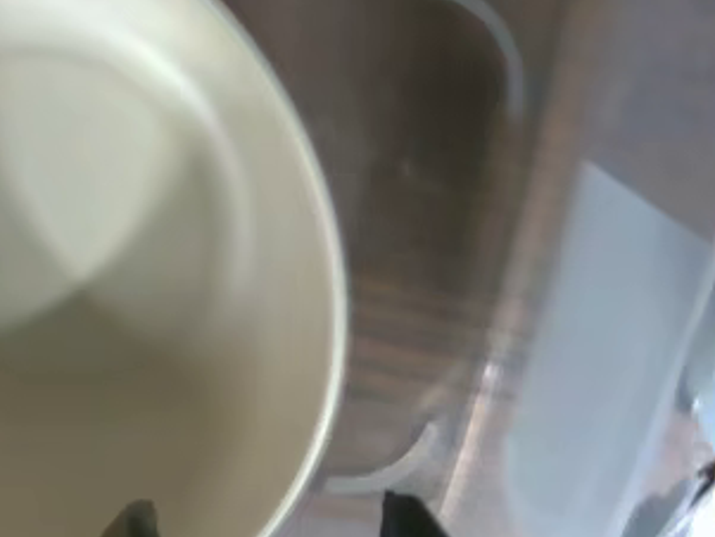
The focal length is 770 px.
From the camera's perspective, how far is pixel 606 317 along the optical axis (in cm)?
21.5

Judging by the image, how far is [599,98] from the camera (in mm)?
196

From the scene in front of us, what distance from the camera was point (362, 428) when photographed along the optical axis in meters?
0.23

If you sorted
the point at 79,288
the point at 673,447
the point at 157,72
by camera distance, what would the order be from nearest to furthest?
the point at 157,72, the point at 79,288, the point at 673,447

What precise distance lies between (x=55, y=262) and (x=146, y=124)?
48 mm

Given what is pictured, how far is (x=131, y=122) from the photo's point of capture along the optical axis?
0.629ft

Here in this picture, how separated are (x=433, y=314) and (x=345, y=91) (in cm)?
6.5

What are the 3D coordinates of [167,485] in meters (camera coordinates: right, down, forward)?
(-0.048, 0.055, 0.191)

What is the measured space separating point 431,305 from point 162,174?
0.264 ft

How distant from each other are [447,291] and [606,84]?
0.07 m

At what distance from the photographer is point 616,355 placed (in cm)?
21.9

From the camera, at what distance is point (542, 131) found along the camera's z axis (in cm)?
19.9

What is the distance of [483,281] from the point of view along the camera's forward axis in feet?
0.70

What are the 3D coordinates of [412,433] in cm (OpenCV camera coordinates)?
(1.5, 4.8, 23.0)

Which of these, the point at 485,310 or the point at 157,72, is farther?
the point at 485,310

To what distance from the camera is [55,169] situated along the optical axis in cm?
19.6

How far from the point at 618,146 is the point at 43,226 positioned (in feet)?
0.49

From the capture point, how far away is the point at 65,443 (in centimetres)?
20.2

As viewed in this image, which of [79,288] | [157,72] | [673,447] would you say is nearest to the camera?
[157,72]

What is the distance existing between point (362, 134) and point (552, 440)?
10.3cm

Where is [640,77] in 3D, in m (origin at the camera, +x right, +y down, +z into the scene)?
(0.066, -0.046, 0.194)

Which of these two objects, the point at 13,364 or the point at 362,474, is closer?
the point at 13,364
